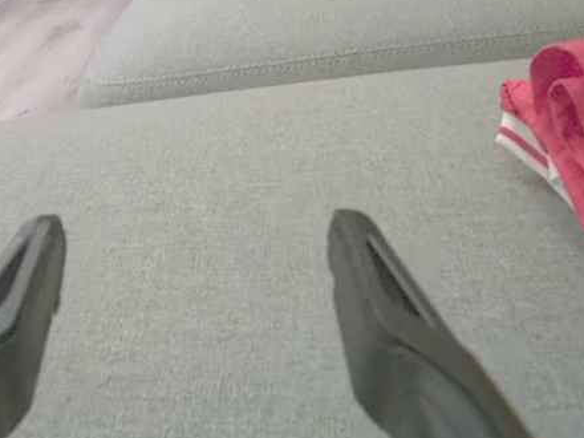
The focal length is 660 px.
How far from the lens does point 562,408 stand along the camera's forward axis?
211 mm

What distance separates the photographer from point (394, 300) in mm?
93

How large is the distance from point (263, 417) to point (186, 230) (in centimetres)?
10.7

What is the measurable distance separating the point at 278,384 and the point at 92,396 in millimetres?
65

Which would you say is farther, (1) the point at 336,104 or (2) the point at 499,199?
(1) the point at 336,104

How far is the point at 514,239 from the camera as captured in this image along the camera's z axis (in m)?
0.274

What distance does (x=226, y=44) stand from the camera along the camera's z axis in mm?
625

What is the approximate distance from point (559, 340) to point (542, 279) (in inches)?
1.18

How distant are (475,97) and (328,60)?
0.229 m

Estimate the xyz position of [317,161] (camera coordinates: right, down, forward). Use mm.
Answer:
(12, -30, 336)

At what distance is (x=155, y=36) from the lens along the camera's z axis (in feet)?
2.142

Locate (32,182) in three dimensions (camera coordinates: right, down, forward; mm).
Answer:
(-147, -20, 351)

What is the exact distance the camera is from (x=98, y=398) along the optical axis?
22.2 cm

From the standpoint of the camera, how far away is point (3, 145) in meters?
0.408

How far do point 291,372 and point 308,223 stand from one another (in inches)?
3.24

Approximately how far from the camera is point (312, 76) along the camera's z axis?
24.09 inches

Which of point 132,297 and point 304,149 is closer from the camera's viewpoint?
point 132,297

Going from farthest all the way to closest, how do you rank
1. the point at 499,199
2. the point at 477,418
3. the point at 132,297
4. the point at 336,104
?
the point at 336,104 > the point at 499,199 > the point at 132,297 > the point at 477,418

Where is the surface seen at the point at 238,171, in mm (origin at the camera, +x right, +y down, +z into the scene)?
(-28, -25, 336)

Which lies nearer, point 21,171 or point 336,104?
point 21,171

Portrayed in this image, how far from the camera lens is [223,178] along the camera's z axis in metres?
0.330

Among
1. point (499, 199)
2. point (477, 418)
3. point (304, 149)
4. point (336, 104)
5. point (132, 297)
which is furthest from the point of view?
point (336, 104)

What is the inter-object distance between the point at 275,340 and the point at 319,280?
3.4cm
